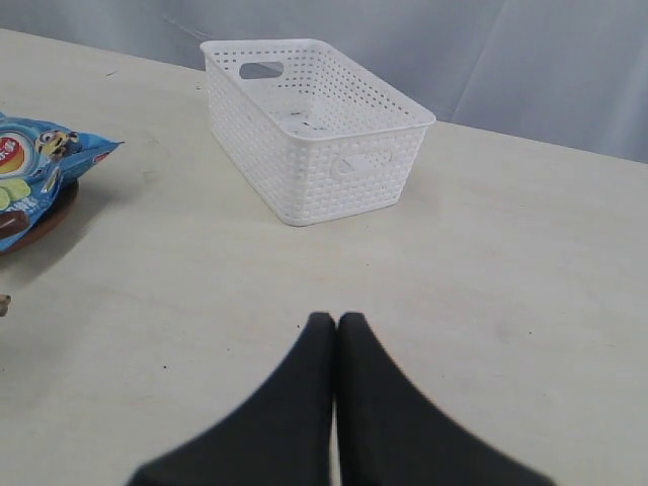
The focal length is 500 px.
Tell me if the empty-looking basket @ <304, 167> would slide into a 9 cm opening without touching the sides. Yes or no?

no

